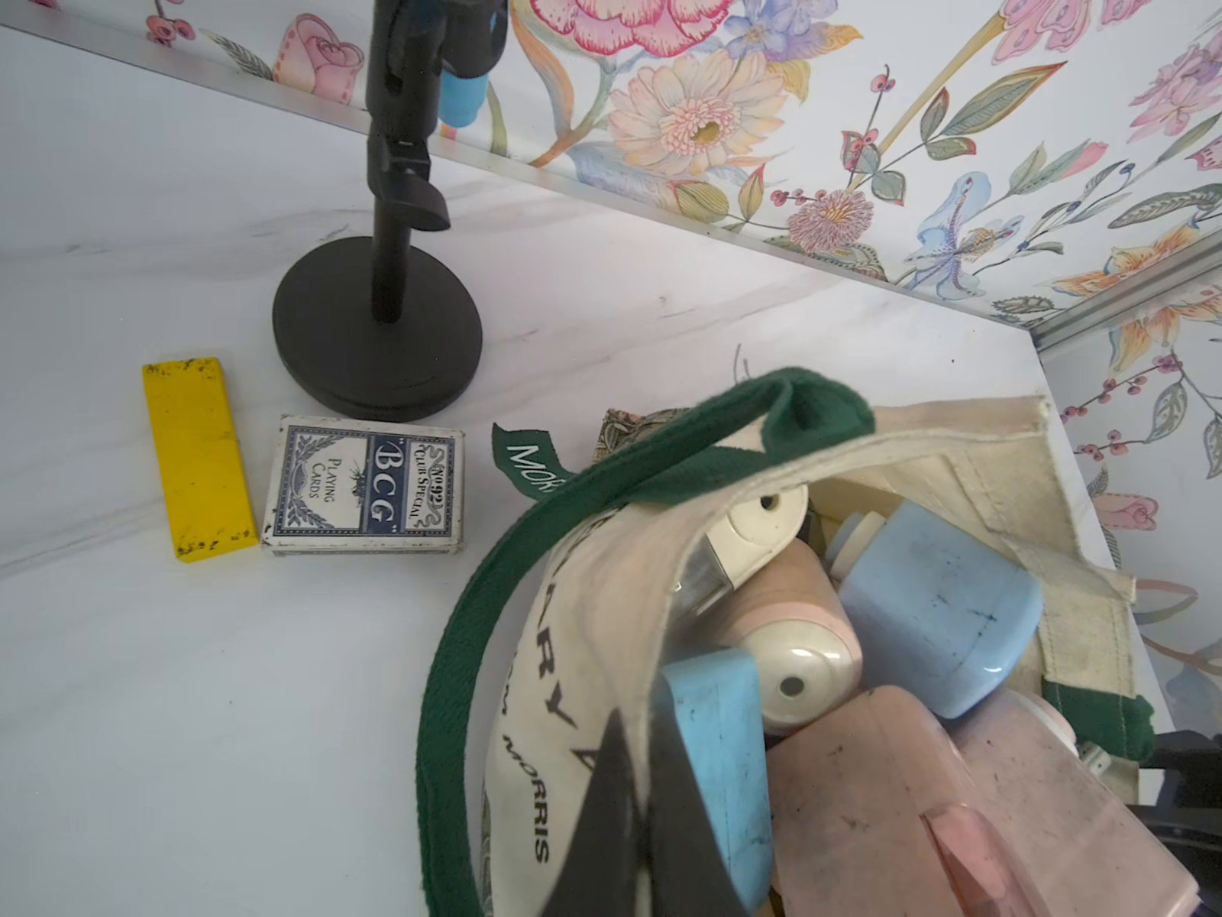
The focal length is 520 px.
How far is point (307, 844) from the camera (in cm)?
22.6
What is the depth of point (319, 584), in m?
0.257
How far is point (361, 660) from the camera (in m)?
0.255
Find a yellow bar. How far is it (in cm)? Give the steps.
Position in the image: (211, 520)
Edge pixels: (181, 361), (218, 554)
Span in pixels = √((218 − 181)² + (554 − 361)²) = 197 px
Physical span ≈ 9.2 cm
Distance from the camera = focal length × physical span / span in pixels = 520 × 9.2 / 197 = 24.3 cm
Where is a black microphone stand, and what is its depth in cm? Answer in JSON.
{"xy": [379, 335], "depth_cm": 29.2}
